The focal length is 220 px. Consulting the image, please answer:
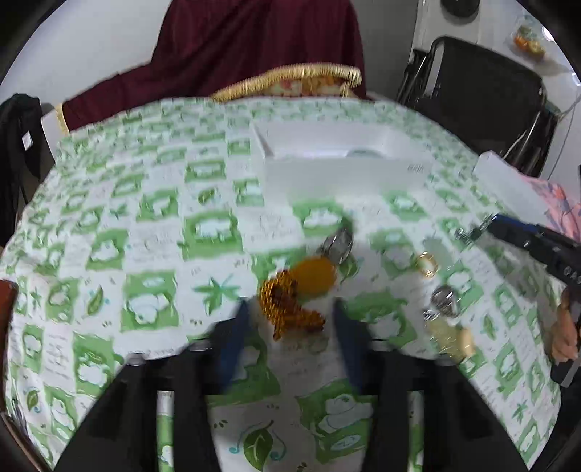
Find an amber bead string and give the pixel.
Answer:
(287, 307)

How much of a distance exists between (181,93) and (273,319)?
460 millimetres

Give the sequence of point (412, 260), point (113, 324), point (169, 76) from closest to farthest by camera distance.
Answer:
point (113, 324) < point (412, 260) < point (169, 76)

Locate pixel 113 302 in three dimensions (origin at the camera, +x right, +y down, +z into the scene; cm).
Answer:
(-12.0, 3.7, 11.2)

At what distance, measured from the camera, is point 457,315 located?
0.127m

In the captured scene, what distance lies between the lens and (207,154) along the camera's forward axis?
0.767 feet

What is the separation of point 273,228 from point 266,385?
0.359 feet

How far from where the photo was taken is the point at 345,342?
0.290 ft

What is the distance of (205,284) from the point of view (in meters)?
0.133

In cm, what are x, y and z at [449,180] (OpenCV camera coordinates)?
(23.0, -9.7, 25.5)

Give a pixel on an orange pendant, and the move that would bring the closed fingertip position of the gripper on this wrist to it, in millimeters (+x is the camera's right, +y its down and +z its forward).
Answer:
(314, 273), offset (14, -19, 4)

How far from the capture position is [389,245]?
168 mm

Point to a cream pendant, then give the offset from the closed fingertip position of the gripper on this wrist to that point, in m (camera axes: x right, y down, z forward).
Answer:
(466,343), offset (0.120, 0.031, -0.023)

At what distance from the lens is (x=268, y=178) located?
165 mm

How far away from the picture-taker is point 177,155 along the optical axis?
23.0cm

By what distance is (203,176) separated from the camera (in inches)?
8.08

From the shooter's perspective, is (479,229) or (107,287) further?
(479,229)

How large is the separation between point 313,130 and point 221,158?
0.111 meters

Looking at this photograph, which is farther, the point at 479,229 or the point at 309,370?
the point at 479,229

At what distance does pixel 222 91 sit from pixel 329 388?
0.521 m
